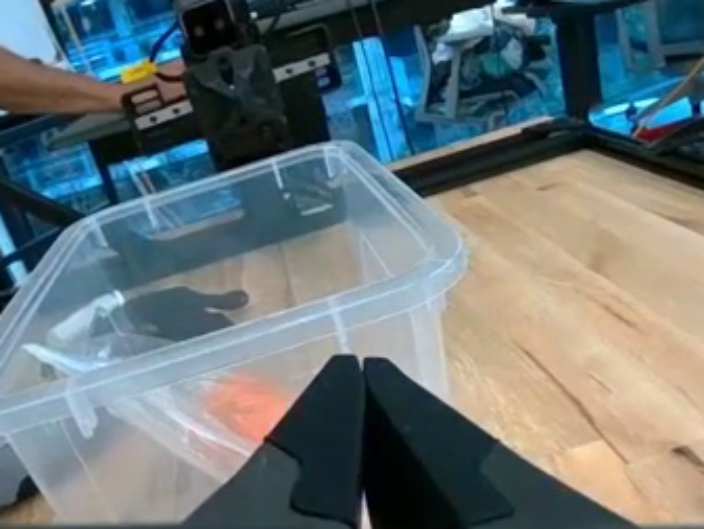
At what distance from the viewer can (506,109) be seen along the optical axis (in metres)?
3.152

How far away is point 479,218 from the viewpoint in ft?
2.195

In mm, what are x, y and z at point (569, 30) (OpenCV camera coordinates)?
(831, -906, 2691)

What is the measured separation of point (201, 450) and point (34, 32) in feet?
10.909

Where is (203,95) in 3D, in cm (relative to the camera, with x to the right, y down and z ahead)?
(-12.0, -13.6, 53.6)

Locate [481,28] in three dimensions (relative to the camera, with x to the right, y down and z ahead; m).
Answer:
(0.559, -1.038, 3.031)

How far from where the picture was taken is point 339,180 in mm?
420

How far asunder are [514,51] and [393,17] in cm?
234.0

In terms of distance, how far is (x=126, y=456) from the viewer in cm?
22.7

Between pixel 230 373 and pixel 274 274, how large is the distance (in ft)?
0.707

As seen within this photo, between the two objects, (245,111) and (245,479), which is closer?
(245,479)

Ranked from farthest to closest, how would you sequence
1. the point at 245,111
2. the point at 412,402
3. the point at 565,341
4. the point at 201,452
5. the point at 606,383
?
the point at 245,111, the point at 565,341, the point at 606,383, the point at 201,452, the point at 412,402

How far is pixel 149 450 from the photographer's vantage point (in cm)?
22.8

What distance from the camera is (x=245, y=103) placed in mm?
540

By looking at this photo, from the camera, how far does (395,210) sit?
0.292 m

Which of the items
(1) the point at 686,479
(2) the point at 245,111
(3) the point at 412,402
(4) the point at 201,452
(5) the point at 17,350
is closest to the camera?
(3) the point at 412,402

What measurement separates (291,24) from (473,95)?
2.273 m

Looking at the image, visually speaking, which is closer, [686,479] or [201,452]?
[201,452]

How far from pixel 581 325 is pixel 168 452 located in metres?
0.306

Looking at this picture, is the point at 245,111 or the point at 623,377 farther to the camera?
the point at 245,111

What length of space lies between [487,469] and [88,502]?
20.6 cm

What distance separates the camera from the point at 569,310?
47.2cm

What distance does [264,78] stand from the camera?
557 mm
